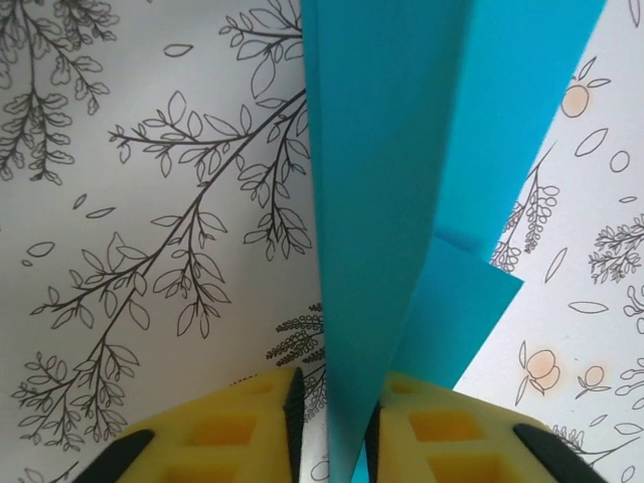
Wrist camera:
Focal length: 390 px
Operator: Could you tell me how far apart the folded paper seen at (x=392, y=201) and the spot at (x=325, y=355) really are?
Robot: Straight line: 43 mm.
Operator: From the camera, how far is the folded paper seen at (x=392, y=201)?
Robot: Maybe 75 mm.
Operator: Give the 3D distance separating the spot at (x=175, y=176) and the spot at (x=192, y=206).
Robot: It comes to 7 mm.
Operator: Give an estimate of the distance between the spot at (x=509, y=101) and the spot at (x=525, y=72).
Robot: Estimated: 8 mm.
